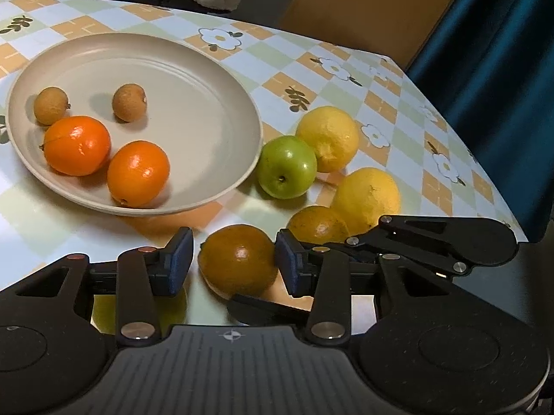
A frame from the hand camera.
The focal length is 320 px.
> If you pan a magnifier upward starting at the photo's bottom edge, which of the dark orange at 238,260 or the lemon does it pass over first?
The dark orange
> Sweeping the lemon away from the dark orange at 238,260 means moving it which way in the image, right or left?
Right
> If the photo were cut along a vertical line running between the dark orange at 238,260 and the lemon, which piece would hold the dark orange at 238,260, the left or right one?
Left
